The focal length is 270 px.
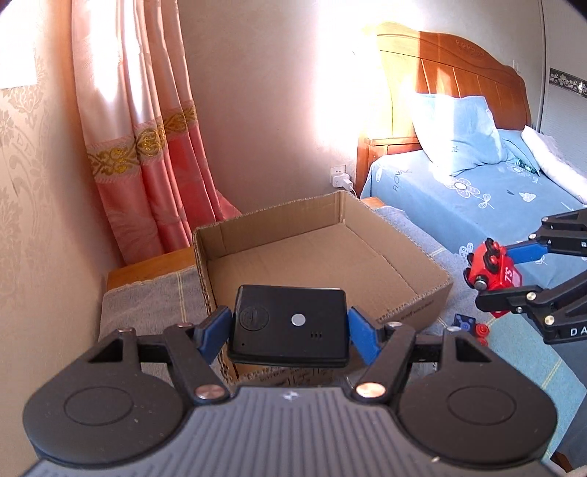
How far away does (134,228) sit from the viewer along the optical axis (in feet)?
1.56

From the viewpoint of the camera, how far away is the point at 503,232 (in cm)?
62.5

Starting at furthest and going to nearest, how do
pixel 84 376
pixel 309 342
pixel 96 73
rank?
pixel 96 73
pixel 309 342
pixel 84 376

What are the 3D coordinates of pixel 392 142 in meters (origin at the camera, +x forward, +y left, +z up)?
(1.065, -0.442, 0.448)

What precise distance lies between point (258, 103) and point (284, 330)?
1042 millimetres

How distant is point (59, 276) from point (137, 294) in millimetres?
127

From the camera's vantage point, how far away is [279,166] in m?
1.16

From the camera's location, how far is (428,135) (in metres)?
0.99

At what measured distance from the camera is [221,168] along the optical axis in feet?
3.46

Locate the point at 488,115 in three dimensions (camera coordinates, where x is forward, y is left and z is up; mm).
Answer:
(1077, -1092, 714)

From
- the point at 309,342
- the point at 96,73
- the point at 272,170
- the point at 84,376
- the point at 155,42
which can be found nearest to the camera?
the point at 84,376

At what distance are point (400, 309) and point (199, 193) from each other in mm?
619

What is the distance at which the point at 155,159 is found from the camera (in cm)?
43.4

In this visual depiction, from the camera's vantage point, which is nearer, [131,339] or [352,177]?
[131,339]

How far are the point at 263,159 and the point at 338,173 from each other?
0.39 meters

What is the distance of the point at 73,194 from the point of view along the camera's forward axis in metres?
0.34

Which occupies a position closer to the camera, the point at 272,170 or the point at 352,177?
the point at 272,170

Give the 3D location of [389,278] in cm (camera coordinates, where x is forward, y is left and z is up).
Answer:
(35.3, -13.6, -4.5)

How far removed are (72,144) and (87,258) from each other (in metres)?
0.20

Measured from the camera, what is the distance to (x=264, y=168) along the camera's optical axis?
3.734 ft

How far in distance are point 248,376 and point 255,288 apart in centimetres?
9.0

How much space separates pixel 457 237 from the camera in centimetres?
73.4

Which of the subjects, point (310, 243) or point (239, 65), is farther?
point (239, 65)
